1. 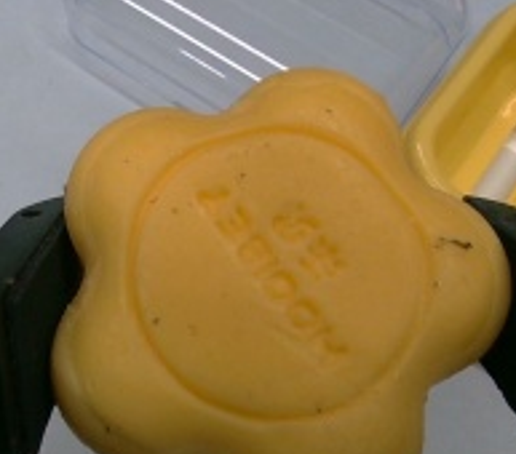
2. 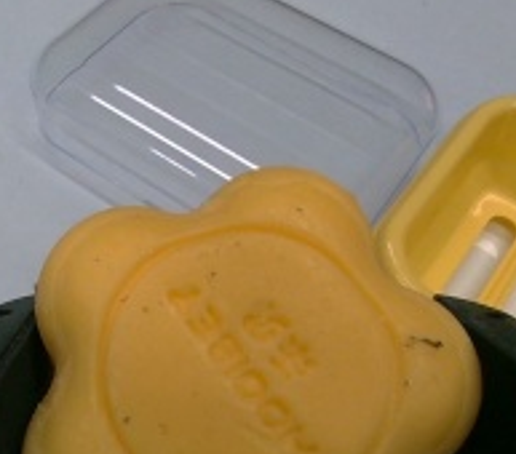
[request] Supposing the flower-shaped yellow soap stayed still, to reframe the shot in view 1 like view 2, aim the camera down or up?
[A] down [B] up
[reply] B
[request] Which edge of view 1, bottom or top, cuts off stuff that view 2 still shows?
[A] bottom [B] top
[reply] B
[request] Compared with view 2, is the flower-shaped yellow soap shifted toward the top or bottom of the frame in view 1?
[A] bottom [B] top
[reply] B
